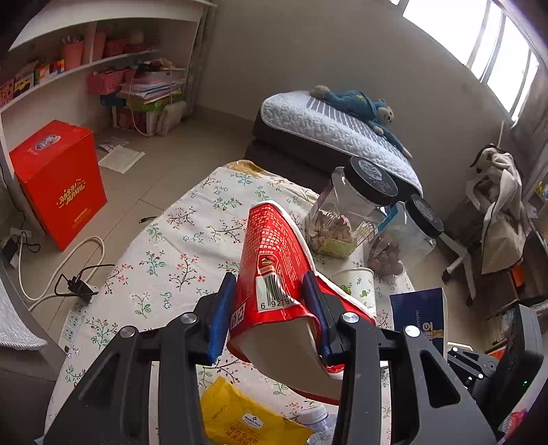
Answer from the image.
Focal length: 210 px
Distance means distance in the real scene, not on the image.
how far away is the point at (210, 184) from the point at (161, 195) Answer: 38.9 centimeters
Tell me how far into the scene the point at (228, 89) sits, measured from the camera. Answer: 99.8 centimeters
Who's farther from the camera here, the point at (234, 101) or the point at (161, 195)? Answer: the point at (234, 101)
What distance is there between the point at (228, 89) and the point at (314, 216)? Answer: 103.0 centimeters
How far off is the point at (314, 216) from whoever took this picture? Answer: 37.8 centimeters
